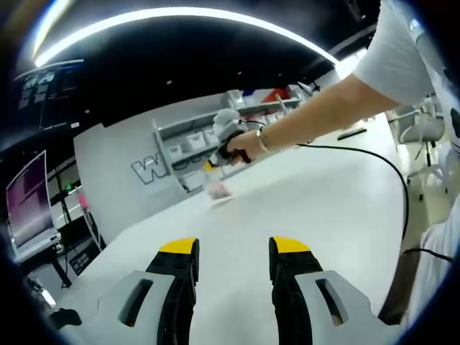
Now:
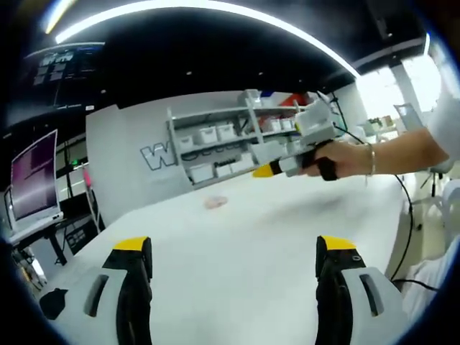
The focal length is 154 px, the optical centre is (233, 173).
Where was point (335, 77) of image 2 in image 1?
[314, 66]
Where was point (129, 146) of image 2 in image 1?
[120, 163]
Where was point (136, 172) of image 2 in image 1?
[130, 188]
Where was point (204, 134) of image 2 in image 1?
[192, 141]
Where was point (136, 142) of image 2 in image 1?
[127, 158]
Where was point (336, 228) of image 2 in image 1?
[336, 208]
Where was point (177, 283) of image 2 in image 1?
hidden
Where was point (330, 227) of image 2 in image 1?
[330, 208]
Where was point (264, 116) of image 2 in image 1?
[249, 114]
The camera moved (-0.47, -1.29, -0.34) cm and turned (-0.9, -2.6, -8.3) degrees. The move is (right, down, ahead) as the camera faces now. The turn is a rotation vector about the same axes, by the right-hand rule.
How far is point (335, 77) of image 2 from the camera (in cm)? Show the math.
Match in image 1: (314, 66)
Lens distortion: too large to triangulate
Depth ≈ 379.0 cm
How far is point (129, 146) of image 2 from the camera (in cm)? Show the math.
Match in image 1: (120, 163)
Lens distortion: too large to triangulate
Depth ≈ 257.7 cm
